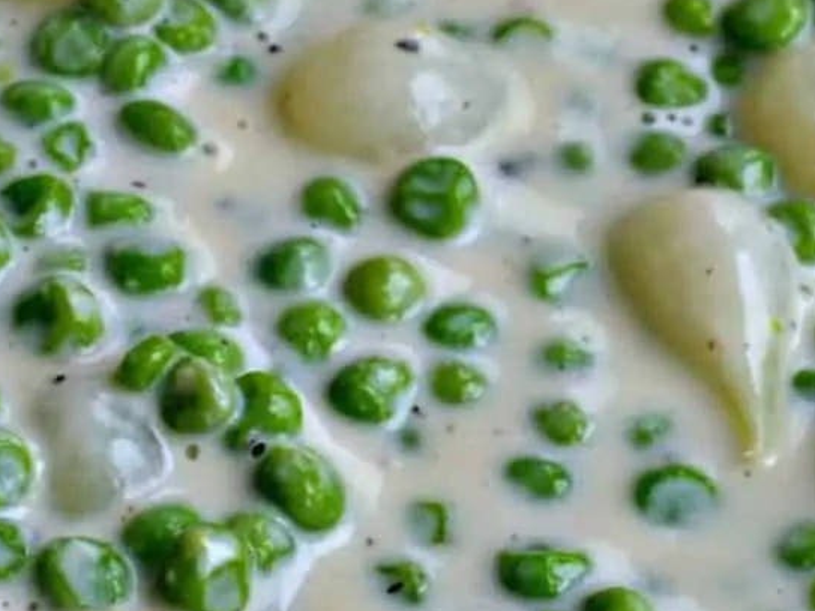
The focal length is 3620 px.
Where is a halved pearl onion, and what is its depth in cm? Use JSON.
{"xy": [715, 299], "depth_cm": 30.4}
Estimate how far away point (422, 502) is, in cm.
29.5
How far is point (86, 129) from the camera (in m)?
0.314
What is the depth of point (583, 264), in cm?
31.1
